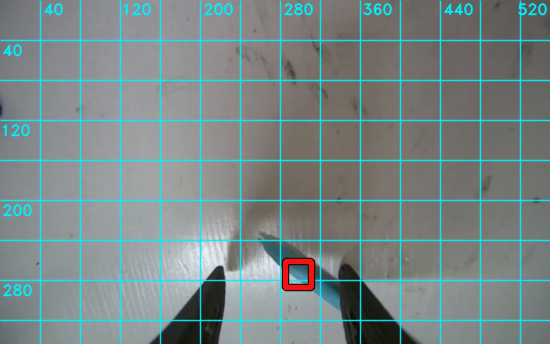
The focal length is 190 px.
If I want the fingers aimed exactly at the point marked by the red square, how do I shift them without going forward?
Right 1.0 centimetres; up 0.4 centimetres
